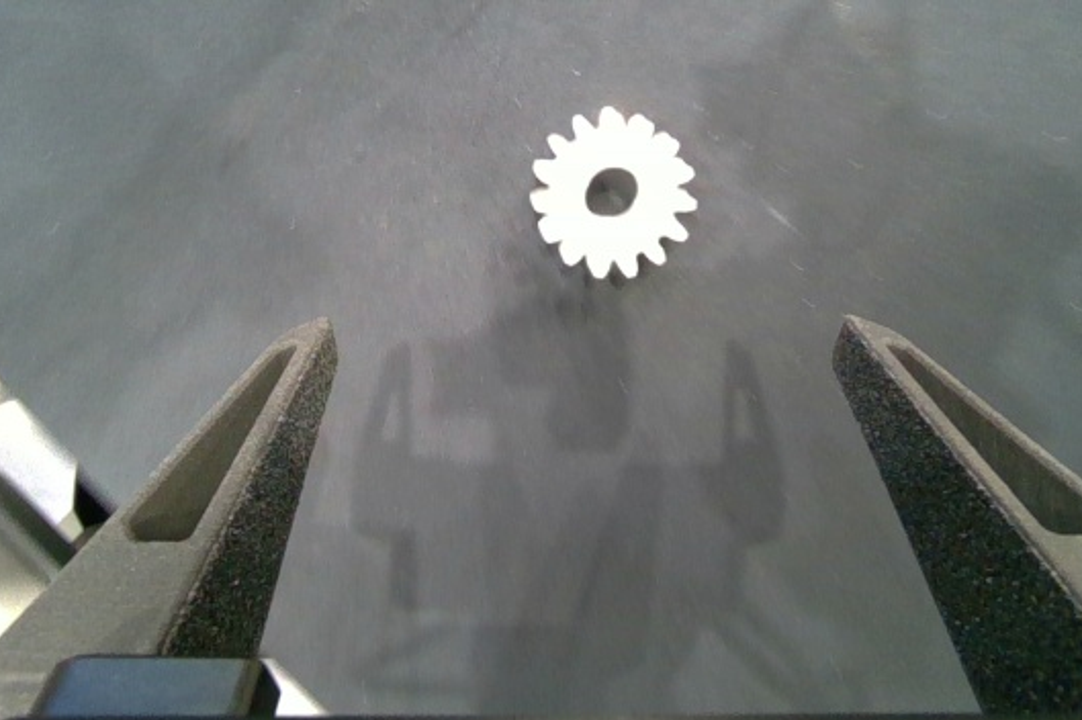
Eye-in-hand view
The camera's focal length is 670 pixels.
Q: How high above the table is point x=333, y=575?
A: 0 millimeters
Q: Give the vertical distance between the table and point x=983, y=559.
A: 116 millimeters
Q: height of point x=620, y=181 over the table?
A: 21 millimeters
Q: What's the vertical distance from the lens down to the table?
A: 200 millimeters
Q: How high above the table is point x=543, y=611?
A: 0 millimeters
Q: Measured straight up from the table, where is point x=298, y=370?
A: 98 millimeters
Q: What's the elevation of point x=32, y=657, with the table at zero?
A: 141 millimeters
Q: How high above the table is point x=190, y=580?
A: 133 millimeters
